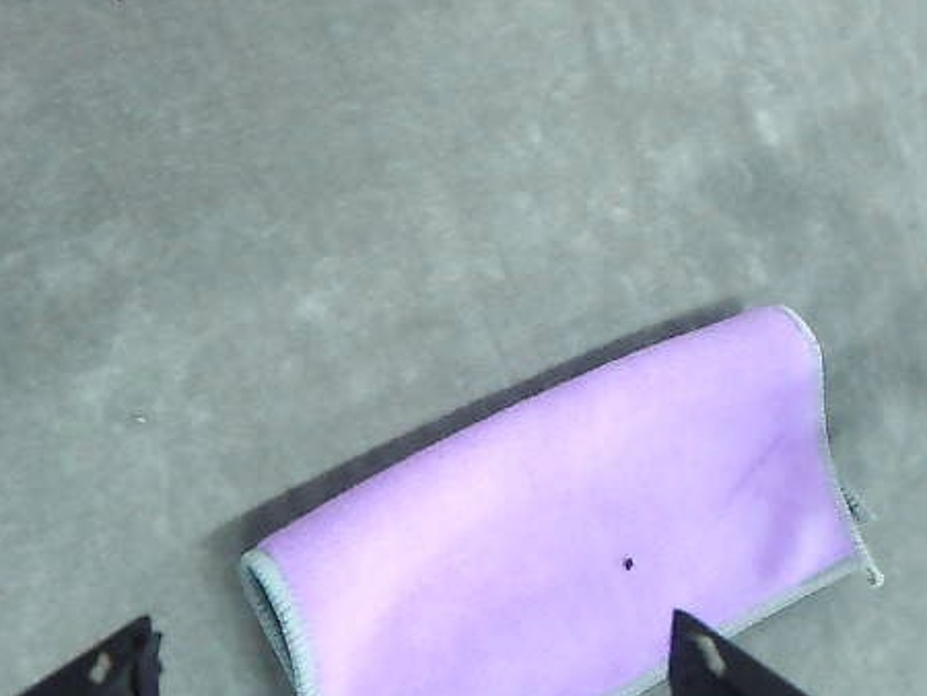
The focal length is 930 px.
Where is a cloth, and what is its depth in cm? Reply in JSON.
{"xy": [464, 612], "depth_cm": 30.3}
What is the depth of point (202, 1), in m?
0.31
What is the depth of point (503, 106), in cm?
36.3
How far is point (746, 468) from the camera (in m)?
0.38
